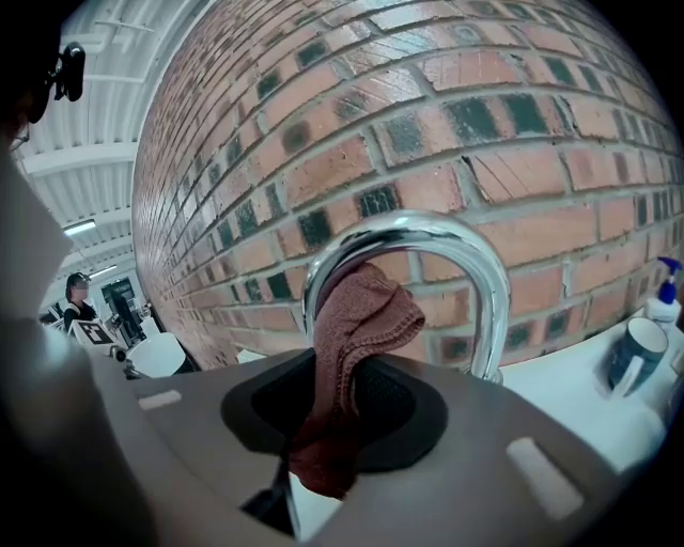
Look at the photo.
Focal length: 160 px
### Tell me how far into the scene the chrome arched faucet at pixel (x=426, y=239) sits, measured from the camera. Answer in centimetres. Roughly is fine.
7

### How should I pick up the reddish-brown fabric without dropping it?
Pinch a thick fold of the cloth firmly and lift it gently so it doesn't snag or slip.

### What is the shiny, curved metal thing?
It is a chrome faucet with an arched spout.

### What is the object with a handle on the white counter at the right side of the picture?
It is a dark mug with a light-coloured handle.

